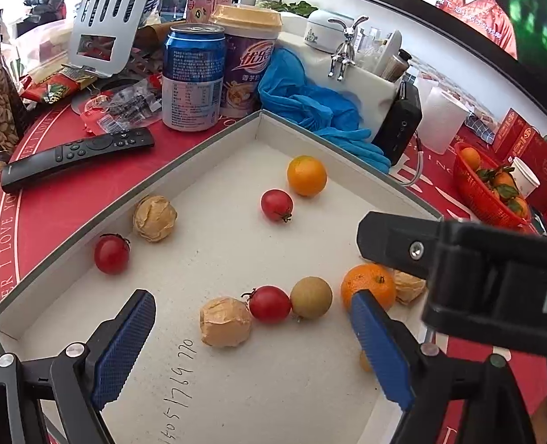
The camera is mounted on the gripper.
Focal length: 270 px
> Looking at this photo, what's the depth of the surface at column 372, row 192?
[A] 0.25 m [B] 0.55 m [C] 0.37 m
A
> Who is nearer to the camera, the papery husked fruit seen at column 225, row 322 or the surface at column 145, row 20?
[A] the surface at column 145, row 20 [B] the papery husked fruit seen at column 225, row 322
B
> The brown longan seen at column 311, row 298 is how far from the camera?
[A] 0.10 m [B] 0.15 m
B
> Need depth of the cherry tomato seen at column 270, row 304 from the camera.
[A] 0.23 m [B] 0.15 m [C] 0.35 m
B
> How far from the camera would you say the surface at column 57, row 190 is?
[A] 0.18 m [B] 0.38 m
A
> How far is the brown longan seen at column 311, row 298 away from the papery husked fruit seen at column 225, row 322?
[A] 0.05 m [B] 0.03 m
A
